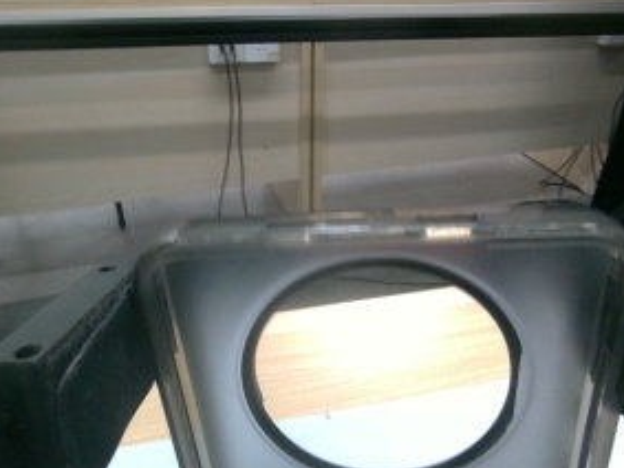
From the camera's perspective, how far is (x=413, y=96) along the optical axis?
1.413 metres

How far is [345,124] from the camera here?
1.391 m

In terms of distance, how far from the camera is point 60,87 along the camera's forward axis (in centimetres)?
109.6

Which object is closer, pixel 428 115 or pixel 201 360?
pixel 201 360

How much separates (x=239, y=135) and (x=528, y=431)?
4.127 feet

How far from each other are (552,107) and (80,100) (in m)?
1.428

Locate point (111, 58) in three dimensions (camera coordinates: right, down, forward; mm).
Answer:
(-455, -398, 1099)

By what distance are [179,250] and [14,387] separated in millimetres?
29

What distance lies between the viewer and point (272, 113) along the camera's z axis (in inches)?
50.55

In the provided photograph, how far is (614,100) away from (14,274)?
6.801ft

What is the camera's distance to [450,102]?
1.464 m

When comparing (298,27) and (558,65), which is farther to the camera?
(558,65)

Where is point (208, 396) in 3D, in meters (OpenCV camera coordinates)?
(-0.019, 0.029, 0.086)

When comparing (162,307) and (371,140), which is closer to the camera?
(162,307)

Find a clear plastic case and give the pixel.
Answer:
(569,310)

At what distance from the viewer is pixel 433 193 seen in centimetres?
182.2

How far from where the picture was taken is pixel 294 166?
1.390 m

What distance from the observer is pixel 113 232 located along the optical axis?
1.678 metres
